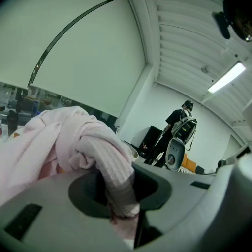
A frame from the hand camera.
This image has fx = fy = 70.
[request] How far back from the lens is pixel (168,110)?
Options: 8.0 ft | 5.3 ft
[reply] 8.0 ft
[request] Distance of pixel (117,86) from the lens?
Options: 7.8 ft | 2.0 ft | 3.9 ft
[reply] 3.9 ft
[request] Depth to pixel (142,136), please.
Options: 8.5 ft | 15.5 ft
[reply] 8.5 ft
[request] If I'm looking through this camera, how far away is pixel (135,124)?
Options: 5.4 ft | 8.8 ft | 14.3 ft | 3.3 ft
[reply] 8.8 ft
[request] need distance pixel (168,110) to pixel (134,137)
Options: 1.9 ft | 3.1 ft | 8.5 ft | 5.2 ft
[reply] 5.2 ft
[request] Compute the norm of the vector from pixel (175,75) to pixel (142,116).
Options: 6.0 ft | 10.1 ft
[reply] 6.0 ft
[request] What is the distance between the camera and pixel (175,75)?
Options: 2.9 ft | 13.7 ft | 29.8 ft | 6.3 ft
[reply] 6.3 ft
